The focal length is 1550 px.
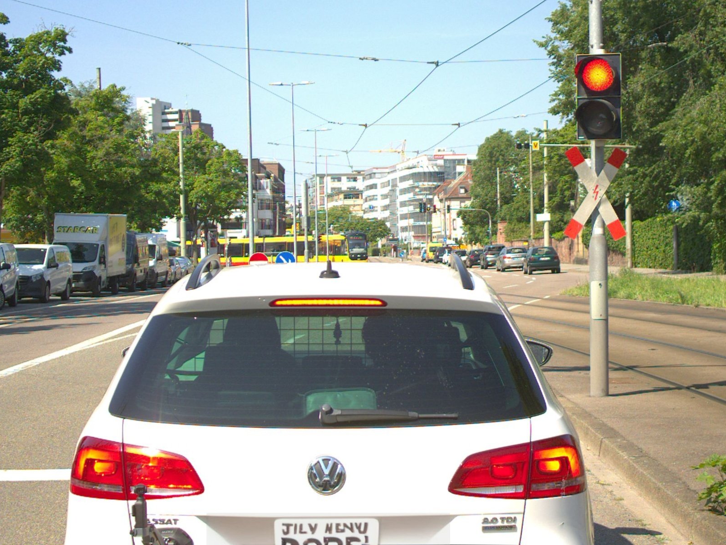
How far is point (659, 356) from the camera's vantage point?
1891 centimetres

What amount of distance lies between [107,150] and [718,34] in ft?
81.8

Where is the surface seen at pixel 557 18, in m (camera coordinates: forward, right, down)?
(59.28, 7.45, -9.62)

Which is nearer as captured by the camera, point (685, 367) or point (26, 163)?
point (685, 367)

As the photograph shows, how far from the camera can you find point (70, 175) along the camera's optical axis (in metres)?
65.3

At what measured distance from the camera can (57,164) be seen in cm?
5573

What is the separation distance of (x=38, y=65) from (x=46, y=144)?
2947 millimetres

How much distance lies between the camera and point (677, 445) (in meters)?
10.5

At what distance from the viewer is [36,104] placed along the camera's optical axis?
180 ft

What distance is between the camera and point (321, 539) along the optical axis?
430 centimetres

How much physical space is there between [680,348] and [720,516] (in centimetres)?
1275

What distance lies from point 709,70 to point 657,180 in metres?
5.30

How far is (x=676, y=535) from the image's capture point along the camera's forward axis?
8.16m

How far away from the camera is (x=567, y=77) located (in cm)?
6132

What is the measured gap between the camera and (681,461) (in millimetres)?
9823

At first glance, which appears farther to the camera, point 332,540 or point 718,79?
point 718,79

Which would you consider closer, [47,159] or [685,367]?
[685,367]

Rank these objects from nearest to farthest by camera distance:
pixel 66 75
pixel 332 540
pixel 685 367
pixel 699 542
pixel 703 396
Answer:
pixel 332 540
pixel 699 542
pixel 703 396
pixel 685 367
pixel 66 75

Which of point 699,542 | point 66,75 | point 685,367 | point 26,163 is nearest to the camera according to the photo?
point 699,542

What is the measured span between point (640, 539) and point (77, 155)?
59331mm

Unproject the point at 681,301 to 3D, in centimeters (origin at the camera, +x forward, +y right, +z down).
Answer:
(3453, 707, 64)

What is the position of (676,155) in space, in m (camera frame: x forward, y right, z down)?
(59.69, 12.07, -4.48)

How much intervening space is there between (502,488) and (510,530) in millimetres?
372
